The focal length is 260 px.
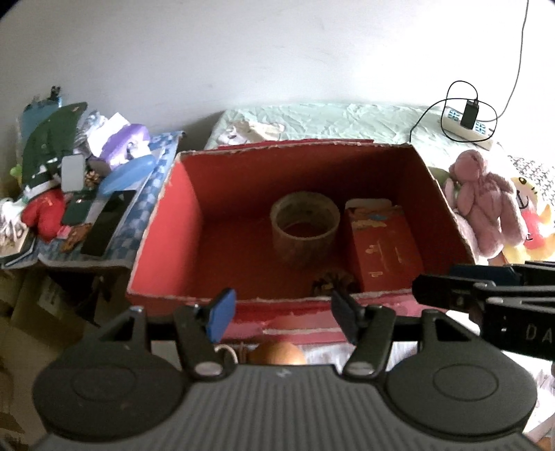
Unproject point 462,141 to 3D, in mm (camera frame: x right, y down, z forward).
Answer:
(430, -217, 496)

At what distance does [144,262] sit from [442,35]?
31.31 inches

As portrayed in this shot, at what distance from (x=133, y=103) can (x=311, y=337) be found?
77.7cm

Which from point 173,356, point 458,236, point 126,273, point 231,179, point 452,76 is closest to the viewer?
point 458,236

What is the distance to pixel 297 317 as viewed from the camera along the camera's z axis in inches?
7.41

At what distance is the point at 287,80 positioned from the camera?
591 millimetres

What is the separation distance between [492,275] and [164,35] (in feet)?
2.523

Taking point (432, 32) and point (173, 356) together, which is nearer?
point (173, 356)

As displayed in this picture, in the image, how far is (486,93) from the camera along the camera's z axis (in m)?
0.538

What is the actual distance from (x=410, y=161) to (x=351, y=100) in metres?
0.439

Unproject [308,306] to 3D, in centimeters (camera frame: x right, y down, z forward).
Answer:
(1.5, 5.1, 17.0)

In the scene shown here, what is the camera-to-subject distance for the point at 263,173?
0.316 m

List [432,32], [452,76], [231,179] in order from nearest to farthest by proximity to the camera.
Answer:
[231,179]
[432,32]
[452,76]

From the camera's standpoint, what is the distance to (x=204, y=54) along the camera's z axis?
524 mm

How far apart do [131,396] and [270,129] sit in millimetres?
575

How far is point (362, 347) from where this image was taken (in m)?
0.072

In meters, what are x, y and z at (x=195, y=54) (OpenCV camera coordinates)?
(-0.232, -0.451, 0.519)

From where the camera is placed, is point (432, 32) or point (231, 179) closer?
point (231, 179)

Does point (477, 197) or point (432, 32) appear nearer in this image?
point (477, 197)

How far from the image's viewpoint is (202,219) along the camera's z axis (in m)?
0.370

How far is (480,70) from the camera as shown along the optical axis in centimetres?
48.4

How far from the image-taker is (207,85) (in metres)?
0.592

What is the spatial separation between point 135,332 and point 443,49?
806mm
